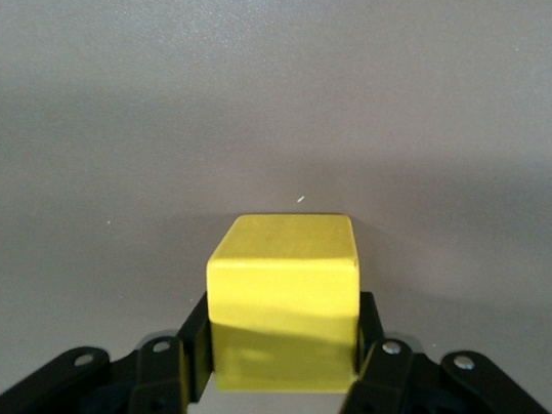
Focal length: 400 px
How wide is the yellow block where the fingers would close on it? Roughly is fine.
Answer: 2 inches
